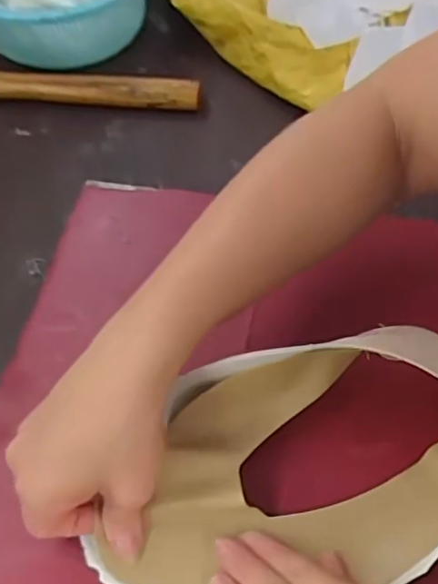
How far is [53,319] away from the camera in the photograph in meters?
0.400

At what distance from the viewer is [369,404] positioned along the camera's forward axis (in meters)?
0.322

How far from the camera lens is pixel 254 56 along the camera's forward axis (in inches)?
20.90

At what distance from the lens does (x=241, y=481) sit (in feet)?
0.973

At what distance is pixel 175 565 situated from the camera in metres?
0.288

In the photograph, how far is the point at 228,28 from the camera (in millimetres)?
537

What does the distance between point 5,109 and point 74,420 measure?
386 millimetres

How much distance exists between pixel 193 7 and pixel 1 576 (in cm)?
48.7

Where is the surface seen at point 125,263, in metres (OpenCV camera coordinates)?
(-0.066, -0.016, 0.422)

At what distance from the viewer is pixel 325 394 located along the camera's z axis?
31.8cm

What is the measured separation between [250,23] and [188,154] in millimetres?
123

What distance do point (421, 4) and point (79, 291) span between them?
0.403 meters

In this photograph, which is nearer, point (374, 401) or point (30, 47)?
point (374, 401)

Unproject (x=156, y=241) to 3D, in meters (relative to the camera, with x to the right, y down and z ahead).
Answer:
(-0.044, -0.033, 0.430)

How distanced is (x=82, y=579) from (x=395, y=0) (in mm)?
540

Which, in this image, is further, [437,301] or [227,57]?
[227,57]

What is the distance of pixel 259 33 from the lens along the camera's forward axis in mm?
521

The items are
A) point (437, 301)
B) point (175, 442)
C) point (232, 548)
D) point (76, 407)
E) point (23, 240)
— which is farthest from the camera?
point (23, 240)

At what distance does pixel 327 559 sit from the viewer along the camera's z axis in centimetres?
27.6

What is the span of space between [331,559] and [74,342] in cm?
22.1

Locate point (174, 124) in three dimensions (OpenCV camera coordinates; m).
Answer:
(-0.036, -0.142, 0.533)

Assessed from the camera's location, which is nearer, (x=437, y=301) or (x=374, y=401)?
(x=374, y=401)

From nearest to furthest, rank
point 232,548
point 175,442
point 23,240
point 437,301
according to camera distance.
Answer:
point 232,548 → point 175,442 → point 437,301 → point 23,240
